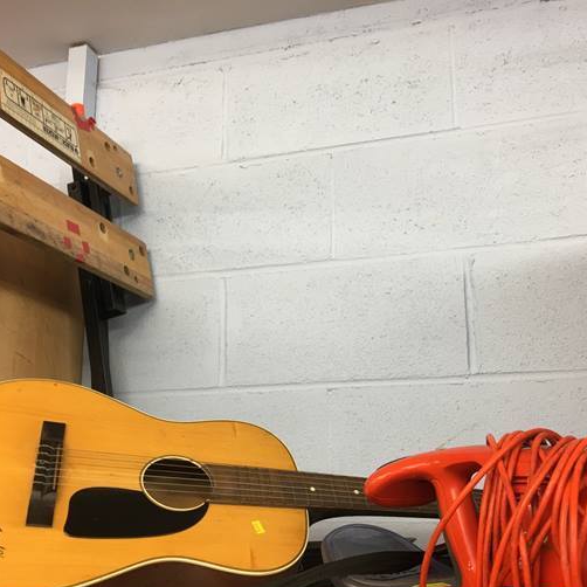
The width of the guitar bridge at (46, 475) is three centimetres.
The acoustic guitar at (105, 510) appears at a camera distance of one hundred twenty-three centimetres.
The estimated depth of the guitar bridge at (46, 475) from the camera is one hundred twenty-one centimetres.
